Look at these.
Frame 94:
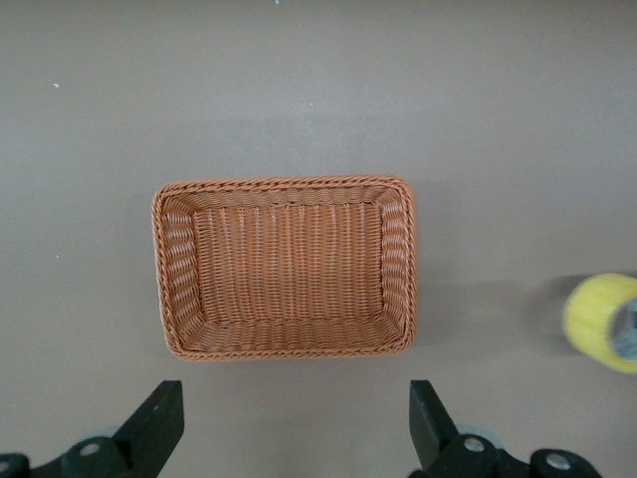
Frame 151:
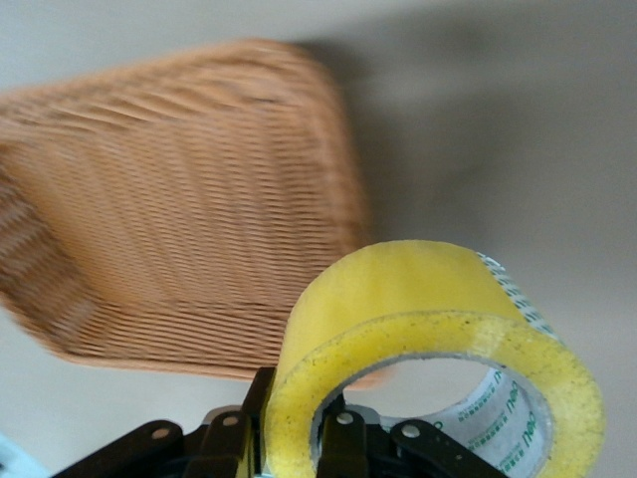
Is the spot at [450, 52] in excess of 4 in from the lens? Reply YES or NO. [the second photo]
YES.
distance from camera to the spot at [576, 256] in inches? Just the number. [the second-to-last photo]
22.2
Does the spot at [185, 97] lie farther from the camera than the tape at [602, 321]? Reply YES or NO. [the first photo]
YES.
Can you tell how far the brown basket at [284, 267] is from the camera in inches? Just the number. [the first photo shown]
22.1
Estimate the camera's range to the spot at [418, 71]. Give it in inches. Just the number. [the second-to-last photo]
21.3
